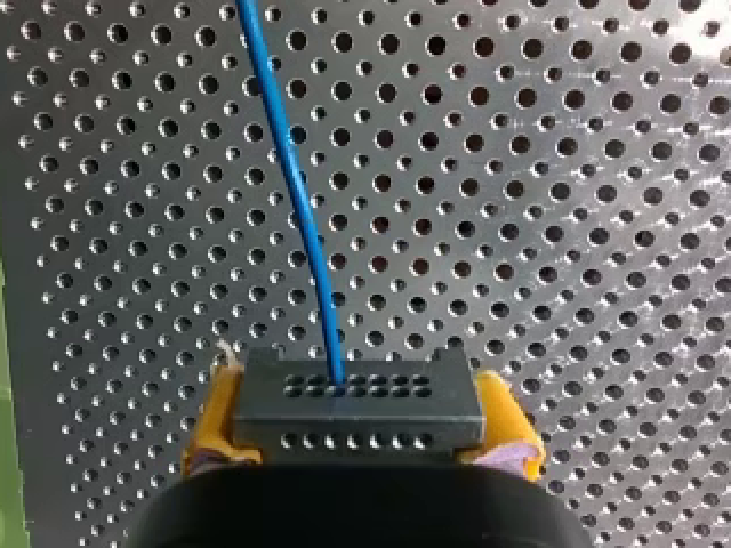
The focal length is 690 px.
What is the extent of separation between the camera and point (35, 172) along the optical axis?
33.2 cm

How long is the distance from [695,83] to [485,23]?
0.302 ft

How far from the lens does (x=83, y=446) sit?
38.7 cm

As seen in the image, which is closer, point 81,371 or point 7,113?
point 7,113

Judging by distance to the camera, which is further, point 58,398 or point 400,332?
point 58,398

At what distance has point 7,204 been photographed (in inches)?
13.32

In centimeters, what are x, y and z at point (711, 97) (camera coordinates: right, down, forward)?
(14.6, -7.4, 29.7)

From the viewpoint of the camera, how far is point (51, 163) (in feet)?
1.09

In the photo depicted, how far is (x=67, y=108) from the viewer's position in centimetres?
31.9

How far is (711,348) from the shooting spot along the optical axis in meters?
0.34

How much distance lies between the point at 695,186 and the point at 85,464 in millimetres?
350

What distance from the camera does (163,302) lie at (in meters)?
0.35

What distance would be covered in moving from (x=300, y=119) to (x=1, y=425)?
0.813ft

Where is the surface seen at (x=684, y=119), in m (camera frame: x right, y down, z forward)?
(0.136, -0.066, 0.301)

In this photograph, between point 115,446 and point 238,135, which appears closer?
point 238,135

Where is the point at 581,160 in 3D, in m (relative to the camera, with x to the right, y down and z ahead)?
(0.096, -0.050, 0.310)

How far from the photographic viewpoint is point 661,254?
32.2 centimetres

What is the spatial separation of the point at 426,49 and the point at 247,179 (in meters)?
0.10

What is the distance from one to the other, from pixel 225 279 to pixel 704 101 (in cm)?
23.1

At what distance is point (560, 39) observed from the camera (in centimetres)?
29.4

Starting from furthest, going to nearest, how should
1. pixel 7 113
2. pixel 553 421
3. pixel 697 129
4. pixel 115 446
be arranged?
1. pixel 115 446
2. pixel 553 421
3. pixel 7 113
4. pixel 697 129

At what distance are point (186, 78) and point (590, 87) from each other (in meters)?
0.18

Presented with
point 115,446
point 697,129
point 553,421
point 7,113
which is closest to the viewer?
point 697,129
